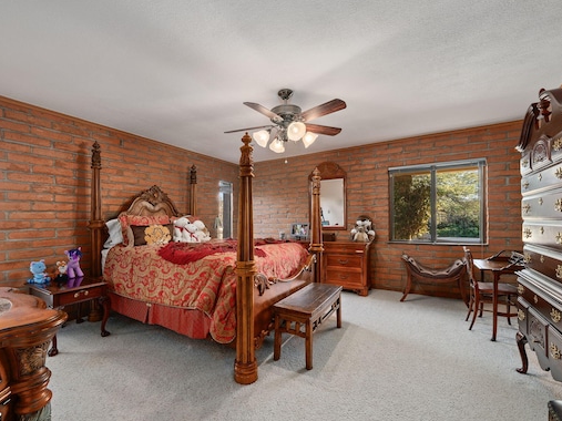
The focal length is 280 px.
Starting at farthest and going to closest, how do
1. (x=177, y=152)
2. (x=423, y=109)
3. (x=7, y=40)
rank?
(x=177, y=152) → (x=423, y=109) → (x=7, y=40)

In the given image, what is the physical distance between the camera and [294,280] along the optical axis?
3.12m

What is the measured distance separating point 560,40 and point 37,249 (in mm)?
5142

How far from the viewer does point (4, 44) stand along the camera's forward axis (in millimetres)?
1824

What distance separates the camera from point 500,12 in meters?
1.80

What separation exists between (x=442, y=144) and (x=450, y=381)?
11.4 ft

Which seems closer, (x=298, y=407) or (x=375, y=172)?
(x=298, y=407)

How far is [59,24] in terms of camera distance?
166 centimetres

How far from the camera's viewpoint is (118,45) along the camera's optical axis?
1.91 m

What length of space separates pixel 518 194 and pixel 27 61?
5778 mm

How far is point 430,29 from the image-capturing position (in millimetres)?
1917

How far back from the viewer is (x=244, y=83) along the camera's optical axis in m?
2.53

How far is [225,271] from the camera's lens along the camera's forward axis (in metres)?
2.37

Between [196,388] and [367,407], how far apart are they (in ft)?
3.99

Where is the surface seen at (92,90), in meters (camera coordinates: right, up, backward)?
(-1.90, 1.21, -2.57)

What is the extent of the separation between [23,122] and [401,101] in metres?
4.20

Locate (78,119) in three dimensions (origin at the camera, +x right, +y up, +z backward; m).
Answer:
(-2.61, 1.17, -3.28)

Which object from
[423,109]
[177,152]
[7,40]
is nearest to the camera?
[7,40]

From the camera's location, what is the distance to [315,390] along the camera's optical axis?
82.5 inches

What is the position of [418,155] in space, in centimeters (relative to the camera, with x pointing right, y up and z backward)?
(221, 91, -468)

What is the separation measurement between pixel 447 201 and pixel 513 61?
8.55 ft

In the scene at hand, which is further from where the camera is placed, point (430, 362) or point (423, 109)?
point (423, 109)

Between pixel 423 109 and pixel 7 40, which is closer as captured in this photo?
pixel 7 40
